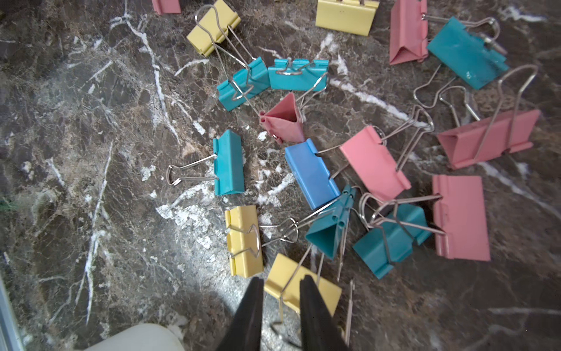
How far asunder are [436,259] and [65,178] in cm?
37.2

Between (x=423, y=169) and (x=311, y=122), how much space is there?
0.317ft

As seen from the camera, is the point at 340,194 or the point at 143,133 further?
the point at 143,133

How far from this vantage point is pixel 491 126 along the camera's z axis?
0.136 meters

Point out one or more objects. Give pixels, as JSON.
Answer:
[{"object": "yellow clip", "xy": [324, 293]}]

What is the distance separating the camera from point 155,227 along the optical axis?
19.1cm

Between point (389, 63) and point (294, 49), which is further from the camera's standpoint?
point (294, 49)

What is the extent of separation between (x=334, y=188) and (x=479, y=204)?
0.300 feet

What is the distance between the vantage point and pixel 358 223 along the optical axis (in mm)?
157

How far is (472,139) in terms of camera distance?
0.138m

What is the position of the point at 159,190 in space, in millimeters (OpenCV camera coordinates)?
(-119, 14, 197)

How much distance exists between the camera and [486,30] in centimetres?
16.2

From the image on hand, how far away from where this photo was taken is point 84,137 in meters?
0.228

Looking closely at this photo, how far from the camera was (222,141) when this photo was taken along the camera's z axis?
0.179 metres

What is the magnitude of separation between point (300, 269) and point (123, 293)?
17.4 cm

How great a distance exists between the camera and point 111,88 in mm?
232

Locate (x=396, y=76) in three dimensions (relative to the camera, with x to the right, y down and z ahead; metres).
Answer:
(0.102, -0.080, 0.169)

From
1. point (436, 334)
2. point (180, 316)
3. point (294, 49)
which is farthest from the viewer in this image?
point (294, 49)
